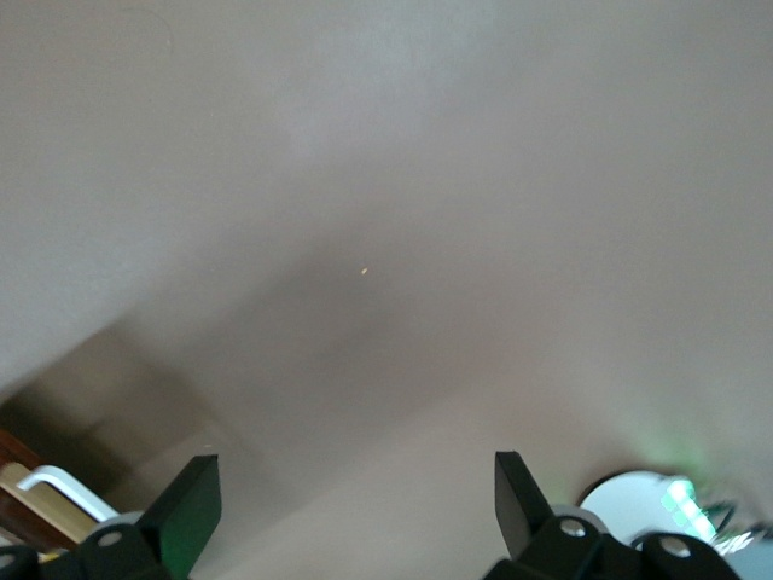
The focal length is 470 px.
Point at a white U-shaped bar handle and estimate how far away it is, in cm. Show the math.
Pixel: (57, 477)
Edge pixels: (31, 474), (114, 510)
Size in the image = √((114 − 31)² + (510 − 474)²) = 90 px
True size ≈ 8.3 cm
Distance = focal length × true size ÷ size in the image = 470 × 8.3 ÷ 90 = 43.3 cm
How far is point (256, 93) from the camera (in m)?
0.471
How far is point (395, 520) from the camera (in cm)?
67.6
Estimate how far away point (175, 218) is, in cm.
51.1
